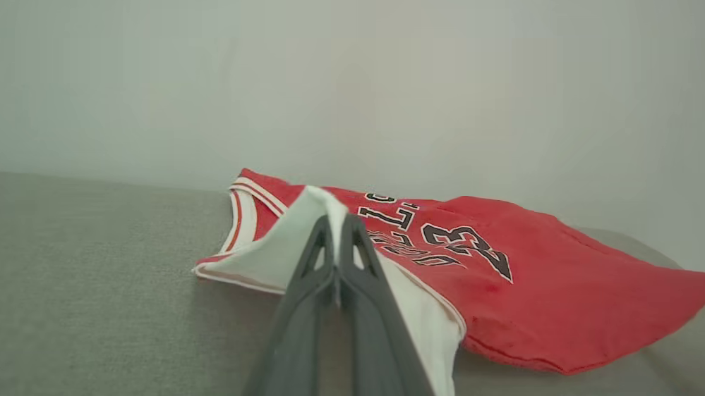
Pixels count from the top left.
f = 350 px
Please determine how far apart the spot at pixel 401,126 and the spot at pixel 494,181 are. In centimeters, please. Roughly is fine.
approx. 22cm
I want the one farther from the camera, the spot at pixel 137,5 or the spot at pixel 660,355.
the spot at pixel 137,5
What's the distance from my viewpoint to the spot at pixel 268,156 (centimeters)? Roughly is fine.
approx. 51cm
Who is nearer to the camera, the spot at pixel 494,181 or the spot at pixel 440,115?
the spot at pixel 440,115
please estimate depth for the spot at pixel 535,14
In centimeters, please. Roughly is fine.
approx. 51cm
Is the spot at pixel 401,126 more distant from the camera than 100cm?
no
The spot at pixel 660,355 is how far from the spot at pixel 268,156 (centimeters)? Roughly is fine.
approx. 50cm
